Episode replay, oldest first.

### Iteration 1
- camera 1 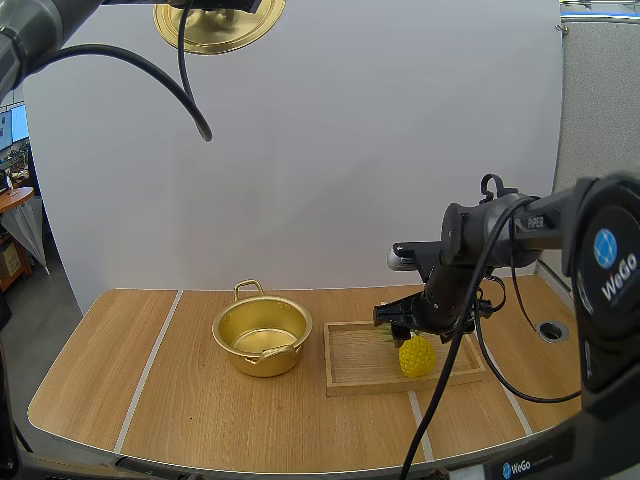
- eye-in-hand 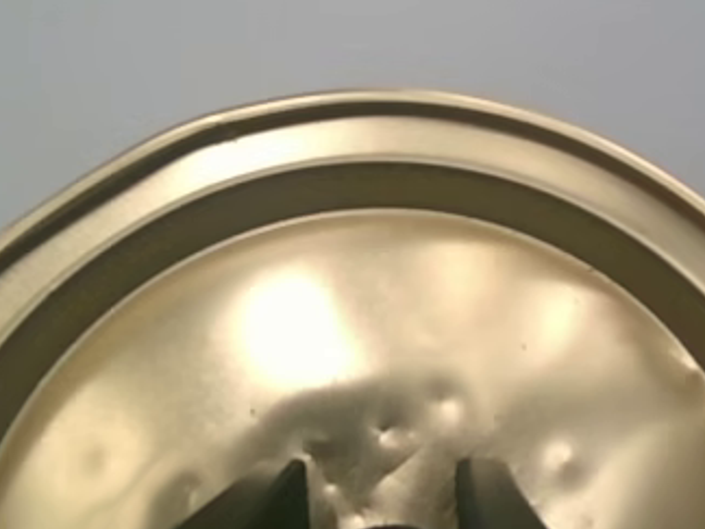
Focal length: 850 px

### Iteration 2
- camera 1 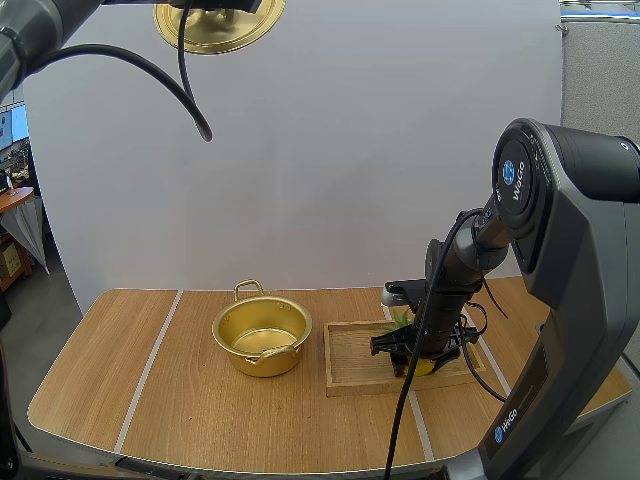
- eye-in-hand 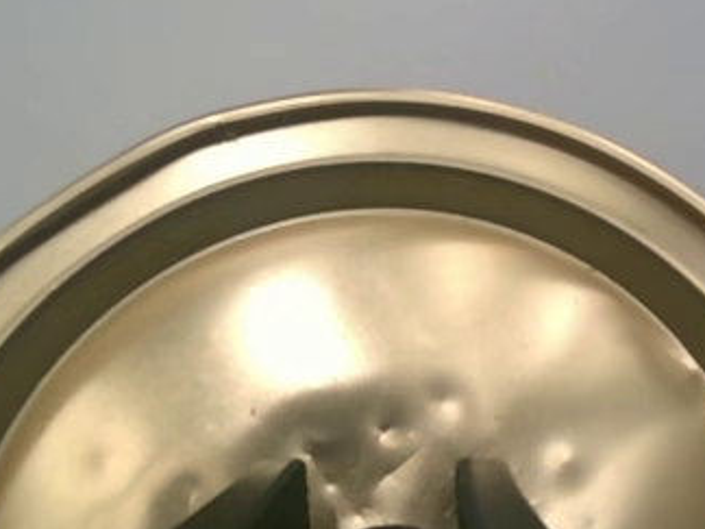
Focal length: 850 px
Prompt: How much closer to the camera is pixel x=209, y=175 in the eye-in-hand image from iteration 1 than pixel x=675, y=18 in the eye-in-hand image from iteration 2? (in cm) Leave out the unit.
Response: 19.3

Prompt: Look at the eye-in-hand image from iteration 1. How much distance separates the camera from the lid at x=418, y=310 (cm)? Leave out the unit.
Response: 14.9

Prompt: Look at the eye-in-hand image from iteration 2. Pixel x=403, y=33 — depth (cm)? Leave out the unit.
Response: 34.6

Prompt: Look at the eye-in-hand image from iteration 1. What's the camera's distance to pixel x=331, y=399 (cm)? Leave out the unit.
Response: 14.6

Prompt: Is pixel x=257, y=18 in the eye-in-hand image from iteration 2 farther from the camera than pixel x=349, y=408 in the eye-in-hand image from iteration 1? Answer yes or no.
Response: Yes.

